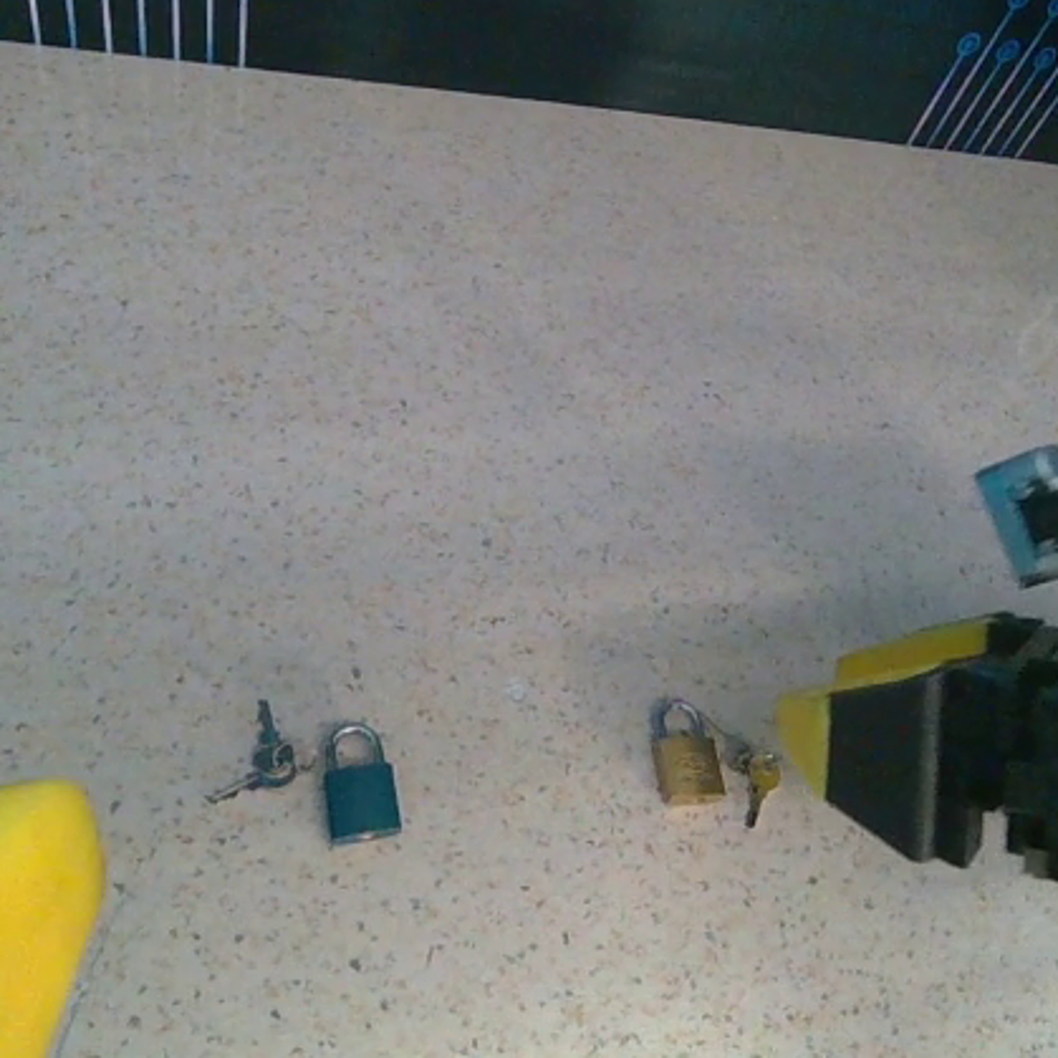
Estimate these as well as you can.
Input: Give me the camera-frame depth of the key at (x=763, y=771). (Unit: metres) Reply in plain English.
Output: From where the picture was taken, the key at (x=763, y=771) is about 0.400 m away.
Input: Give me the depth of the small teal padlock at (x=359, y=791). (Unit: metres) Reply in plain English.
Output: From where the picture was taken, the small teal padlock at (x=359, y=791) is about 0.347 m away.
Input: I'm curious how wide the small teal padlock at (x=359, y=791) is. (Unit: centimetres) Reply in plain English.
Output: The physical width of the small teal padlock at (x=359, y=791) comes out to 2.4 cm.
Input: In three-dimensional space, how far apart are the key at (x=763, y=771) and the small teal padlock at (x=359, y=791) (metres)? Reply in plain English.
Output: The actual distance between the key at (x=763, y=771) and the small teal padlock at (x=359, y=791) is close to 0.163 m.
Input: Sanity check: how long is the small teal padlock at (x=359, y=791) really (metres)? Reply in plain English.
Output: The longest visible dimension of the small teal padlock at (x=359, y=791) is 0.045 m.
